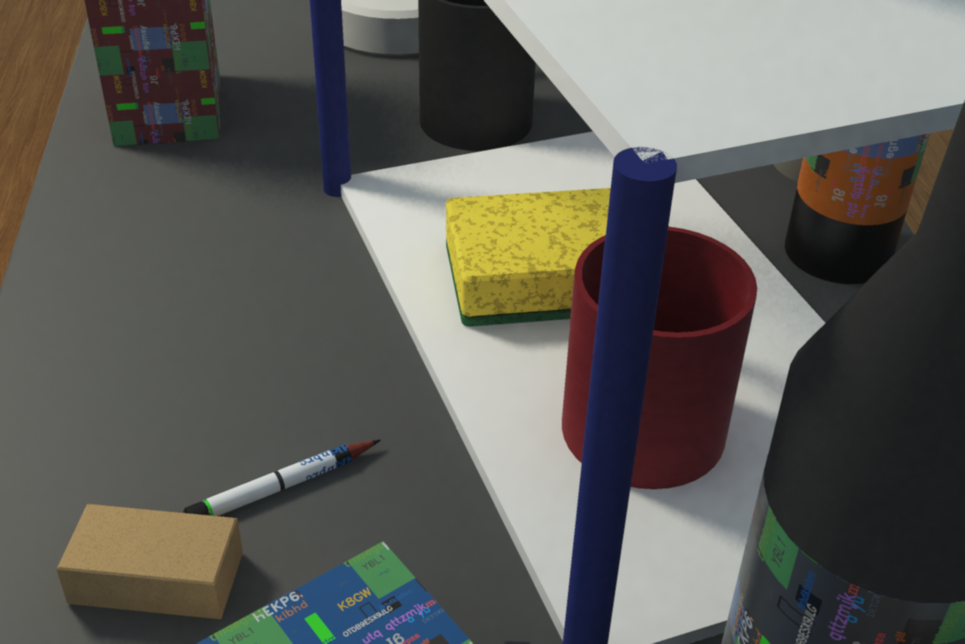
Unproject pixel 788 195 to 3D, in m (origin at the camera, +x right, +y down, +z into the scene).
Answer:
(0.185, -0.076, 0.741)

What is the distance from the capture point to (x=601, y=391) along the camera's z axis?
371mm

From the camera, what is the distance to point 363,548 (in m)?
0.53

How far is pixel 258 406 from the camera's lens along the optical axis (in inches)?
23.26

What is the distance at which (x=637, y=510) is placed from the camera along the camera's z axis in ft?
1.75

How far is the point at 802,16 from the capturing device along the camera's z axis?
1.302 ft

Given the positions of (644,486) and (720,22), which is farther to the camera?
(644,486)

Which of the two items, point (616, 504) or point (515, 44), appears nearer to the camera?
point (616, 504)

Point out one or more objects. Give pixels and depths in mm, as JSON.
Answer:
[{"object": "pen", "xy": [279, 479], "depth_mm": 544}, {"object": "mug", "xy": [677, 360], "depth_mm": 495}]

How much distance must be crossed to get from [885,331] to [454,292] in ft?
1.20

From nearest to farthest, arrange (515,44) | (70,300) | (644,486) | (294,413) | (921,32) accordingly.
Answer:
(921,32) → (644,486) → (294,413) → (70,300) → (515,44)

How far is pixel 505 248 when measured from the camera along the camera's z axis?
62.6 cm

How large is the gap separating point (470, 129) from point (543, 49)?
387mm

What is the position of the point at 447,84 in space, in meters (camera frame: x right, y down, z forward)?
(-0.021, -0.145, 0.748)

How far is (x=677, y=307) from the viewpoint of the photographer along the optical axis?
0.57 m

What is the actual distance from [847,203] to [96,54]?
44.0 centimetres

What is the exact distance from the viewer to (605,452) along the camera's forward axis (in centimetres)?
38.6

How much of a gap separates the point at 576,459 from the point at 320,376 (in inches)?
5.45
